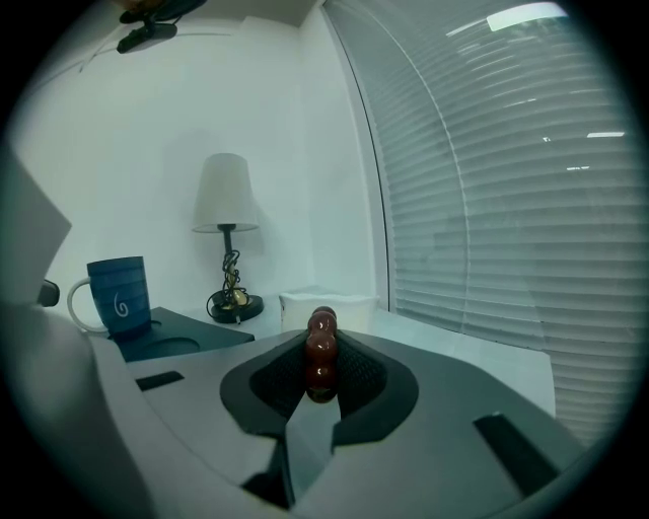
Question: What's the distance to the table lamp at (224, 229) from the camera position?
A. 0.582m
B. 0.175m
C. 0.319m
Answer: C

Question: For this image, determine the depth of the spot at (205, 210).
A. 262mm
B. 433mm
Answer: A

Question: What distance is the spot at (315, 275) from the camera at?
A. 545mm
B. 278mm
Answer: A

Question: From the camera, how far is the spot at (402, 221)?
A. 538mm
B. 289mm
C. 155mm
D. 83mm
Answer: B

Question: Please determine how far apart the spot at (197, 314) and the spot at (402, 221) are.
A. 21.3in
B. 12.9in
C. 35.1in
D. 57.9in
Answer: A

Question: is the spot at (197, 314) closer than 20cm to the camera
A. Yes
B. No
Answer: B

